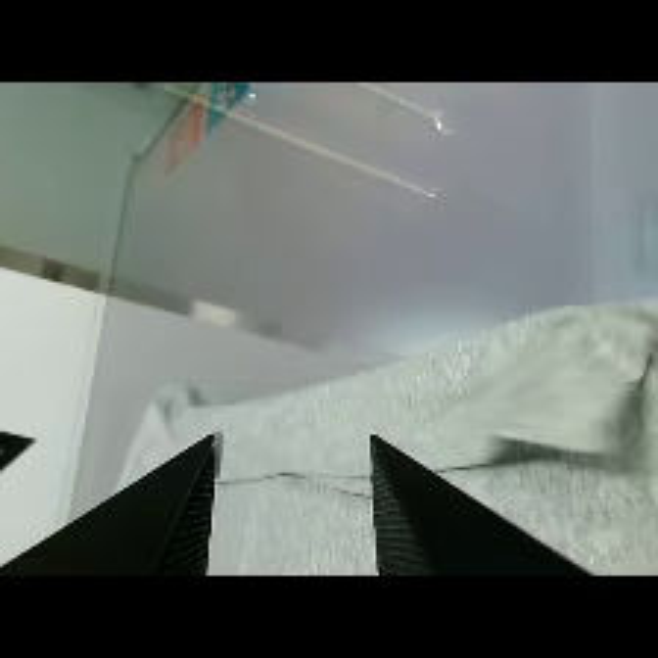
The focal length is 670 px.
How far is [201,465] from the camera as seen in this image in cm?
17.0

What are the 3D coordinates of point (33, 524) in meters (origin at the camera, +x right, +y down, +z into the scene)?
(-0.447, 0.282, 1.197)

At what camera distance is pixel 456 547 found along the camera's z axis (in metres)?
0.139

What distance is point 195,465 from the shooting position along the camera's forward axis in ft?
0.558

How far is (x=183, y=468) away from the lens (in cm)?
16.9

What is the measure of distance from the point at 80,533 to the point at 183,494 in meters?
0.027

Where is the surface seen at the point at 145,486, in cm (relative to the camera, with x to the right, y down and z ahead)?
(-3.2, 2.7, 15.3)

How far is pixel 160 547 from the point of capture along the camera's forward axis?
0.133 metres

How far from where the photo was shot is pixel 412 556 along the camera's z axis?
15.5 centimetres

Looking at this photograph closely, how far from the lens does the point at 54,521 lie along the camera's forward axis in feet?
3.964

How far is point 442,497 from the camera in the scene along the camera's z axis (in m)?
0.162

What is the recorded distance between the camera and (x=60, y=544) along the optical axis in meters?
0.126

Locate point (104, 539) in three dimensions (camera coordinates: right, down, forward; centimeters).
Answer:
(-3.5, 3.3, 12.9)

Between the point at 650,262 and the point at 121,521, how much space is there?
11.24 inches
